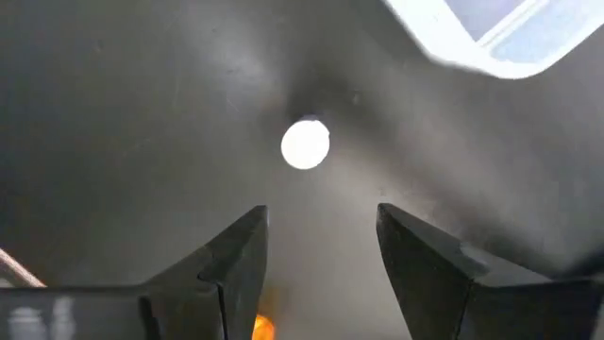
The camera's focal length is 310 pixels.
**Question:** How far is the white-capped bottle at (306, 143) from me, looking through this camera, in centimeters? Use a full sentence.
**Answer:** The white-capped bottle at (306, 143) lies at roughly 18.2cm from the camera.

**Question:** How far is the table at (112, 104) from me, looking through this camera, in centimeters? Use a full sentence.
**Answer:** The table at (112, 104) lies at roughly 25.1cm from the camera.

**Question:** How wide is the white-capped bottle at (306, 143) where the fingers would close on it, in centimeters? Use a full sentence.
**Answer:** In reality, the white-capped bottle at (306, 143) is 3.1cm wide.

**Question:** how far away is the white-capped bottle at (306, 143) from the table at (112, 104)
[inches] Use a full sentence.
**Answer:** The distance of the table at (112, 104) from the white-capped bottle at (306, 143) is about 7.0in.

